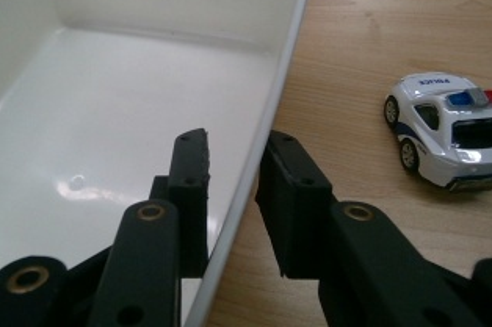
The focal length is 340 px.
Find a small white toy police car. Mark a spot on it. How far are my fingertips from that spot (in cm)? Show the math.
Where the fingertips would meet: at (231, 158), depth ~ 11.2 cm
Small white toy police car: at (463, 144), depth ~ 14.3 cm
Forward = object depth - fingertip depth = 14.3 - 11.2 = 3.1 cm
Right of the fingertips ~ 10.1 cm
Down from the fingertips ~ -0.4 cm
Distance = sqrt(forward**2 + right**2 + down**2) = sqrt(3.1**2 + 10.1**2 + (-0.4)**2) = 10.6 cm
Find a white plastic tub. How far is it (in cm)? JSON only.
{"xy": [63, 57], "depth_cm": 25.5}
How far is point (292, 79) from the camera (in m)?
0.21
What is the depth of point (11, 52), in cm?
24.4
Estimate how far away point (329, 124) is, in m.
0.19
